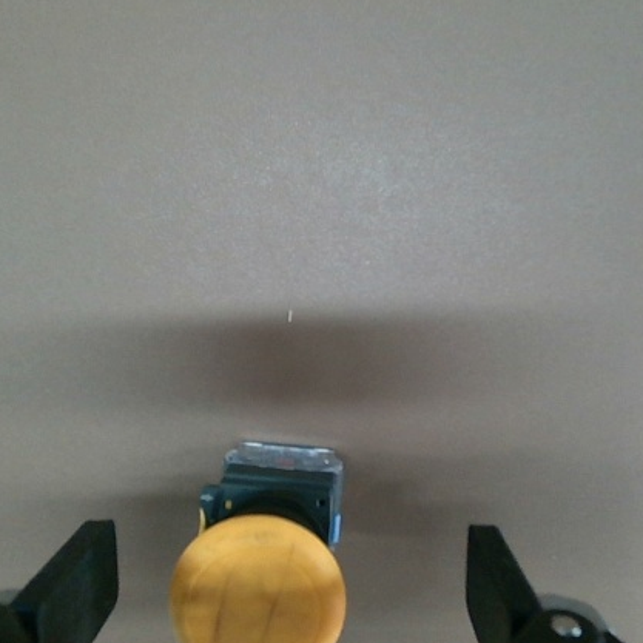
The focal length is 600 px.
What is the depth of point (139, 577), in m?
0.208
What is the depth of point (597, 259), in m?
0.201
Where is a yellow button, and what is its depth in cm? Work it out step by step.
Pixel: (259, 591)
Edges: (170, 602), (344, 602)
Size in pixels = 344 - 170 = 174 px
Actual size: about 3.8 cm
Depth = focal length * actual size / size in pixels = 600 * 3.8 / 174 = 13.1 cm
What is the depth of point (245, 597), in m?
0.128
